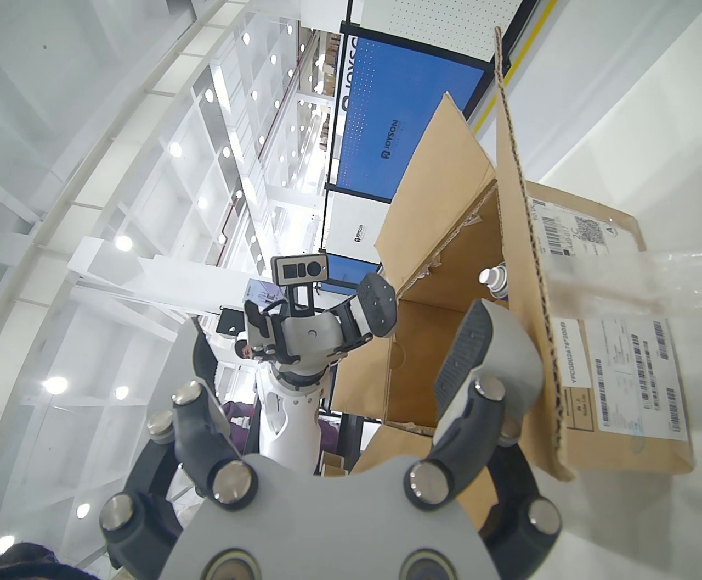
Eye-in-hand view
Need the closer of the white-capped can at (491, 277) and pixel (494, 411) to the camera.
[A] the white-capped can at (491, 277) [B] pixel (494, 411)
[B]
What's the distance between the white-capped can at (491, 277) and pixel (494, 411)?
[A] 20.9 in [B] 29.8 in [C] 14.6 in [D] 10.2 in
[D]
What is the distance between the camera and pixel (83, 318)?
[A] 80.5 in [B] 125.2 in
[B]
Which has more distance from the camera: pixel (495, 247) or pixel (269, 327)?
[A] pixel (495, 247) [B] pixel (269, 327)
[A]
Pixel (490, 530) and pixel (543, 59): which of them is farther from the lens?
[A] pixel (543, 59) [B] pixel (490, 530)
[A]
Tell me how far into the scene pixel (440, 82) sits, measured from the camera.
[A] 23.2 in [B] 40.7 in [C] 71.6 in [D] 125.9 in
[C]
